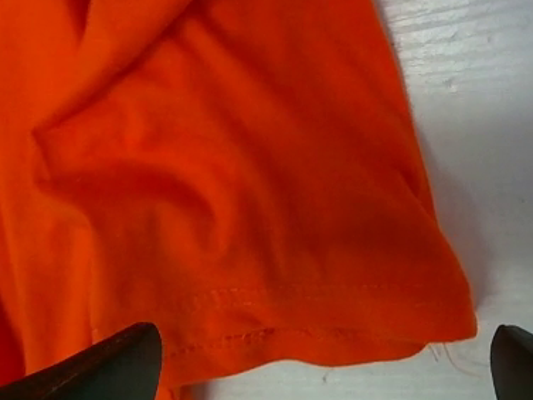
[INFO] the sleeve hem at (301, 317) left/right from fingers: left 0.005 m
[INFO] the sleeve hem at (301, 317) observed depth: 0.190 m
